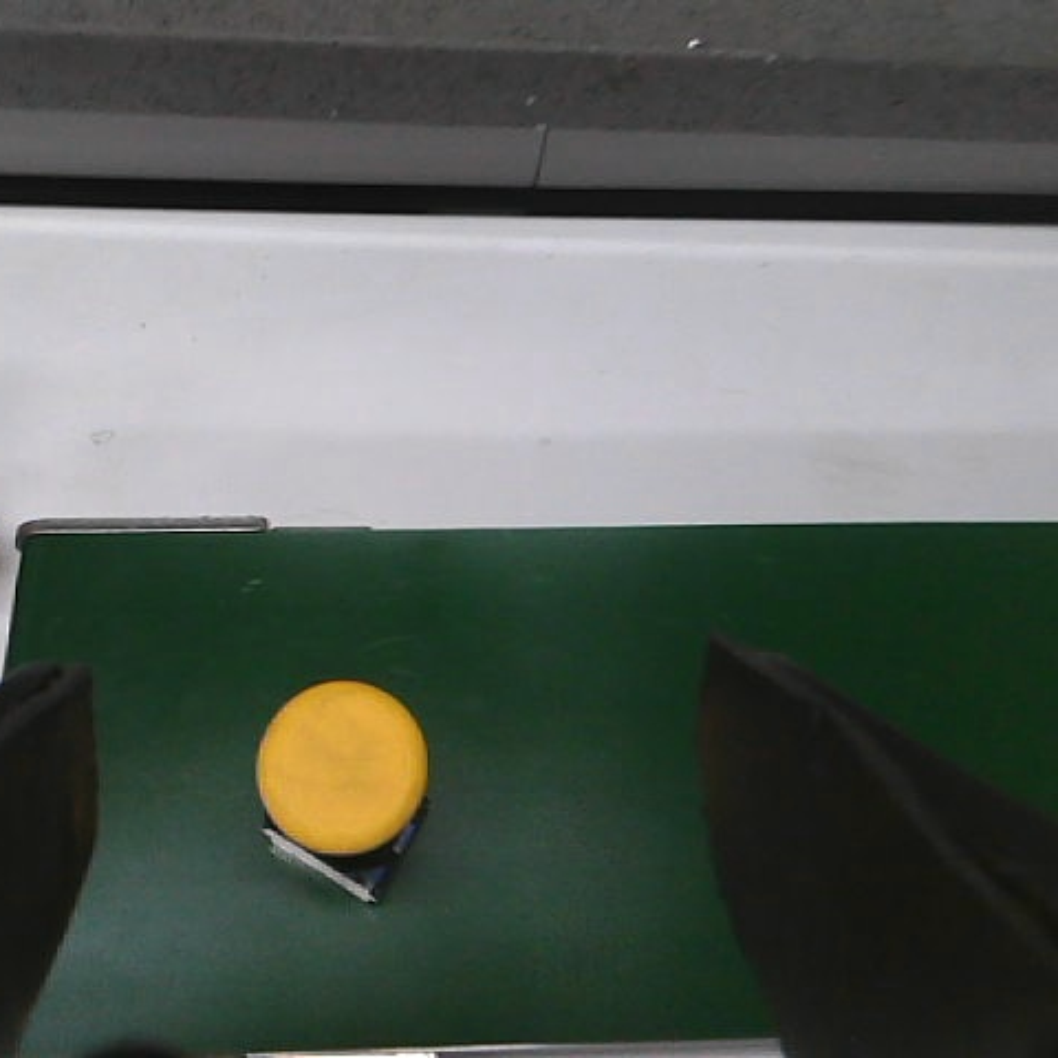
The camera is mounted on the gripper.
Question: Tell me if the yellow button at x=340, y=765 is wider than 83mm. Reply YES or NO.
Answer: NO

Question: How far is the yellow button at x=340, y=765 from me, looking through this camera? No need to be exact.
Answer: 248mm

